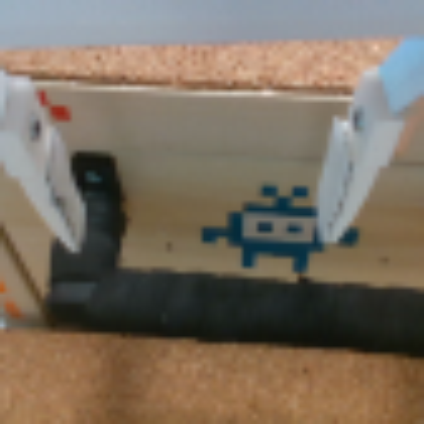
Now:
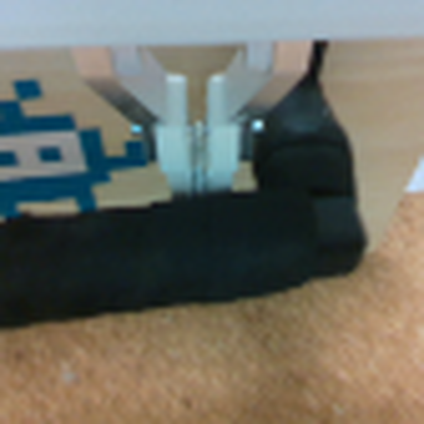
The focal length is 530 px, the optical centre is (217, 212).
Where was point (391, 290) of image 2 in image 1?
out of view
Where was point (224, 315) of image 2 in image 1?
out of view
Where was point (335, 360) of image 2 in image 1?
out of view
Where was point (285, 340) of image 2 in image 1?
out of view
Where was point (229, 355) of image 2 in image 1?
out of view
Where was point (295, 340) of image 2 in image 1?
out of view
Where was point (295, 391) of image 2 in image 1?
out of view
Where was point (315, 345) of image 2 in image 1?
out of view
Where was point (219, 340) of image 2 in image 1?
out of view
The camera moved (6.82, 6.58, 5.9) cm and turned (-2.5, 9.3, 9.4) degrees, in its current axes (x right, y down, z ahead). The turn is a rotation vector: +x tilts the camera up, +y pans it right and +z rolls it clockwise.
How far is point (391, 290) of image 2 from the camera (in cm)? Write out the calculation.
Same point in image 1: out of view, so can't triangulate
Depth by eye: about 31.6 cm
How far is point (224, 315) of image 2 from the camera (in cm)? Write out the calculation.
Same point in image 1: out of view, so can't triangulate
Depth by eye: about 30.4 cm
